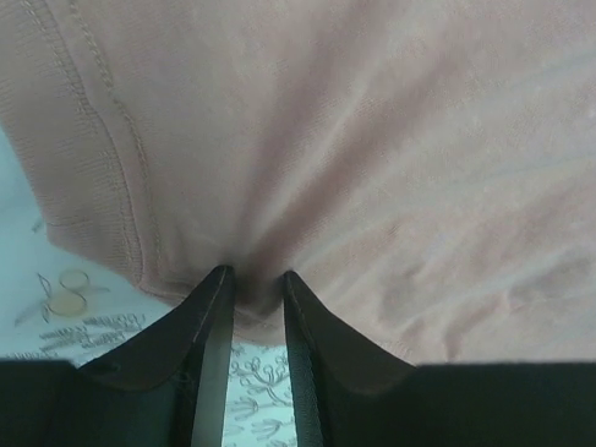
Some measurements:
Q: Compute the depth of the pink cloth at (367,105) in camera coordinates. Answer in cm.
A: 12.4 cm
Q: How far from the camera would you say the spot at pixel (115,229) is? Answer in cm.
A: 12.8 cm
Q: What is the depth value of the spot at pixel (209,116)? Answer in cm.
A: 11.6 cm
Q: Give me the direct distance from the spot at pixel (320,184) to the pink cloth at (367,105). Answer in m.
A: 0.025 m
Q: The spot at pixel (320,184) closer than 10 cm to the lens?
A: No
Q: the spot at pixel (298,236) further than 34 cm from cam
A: No
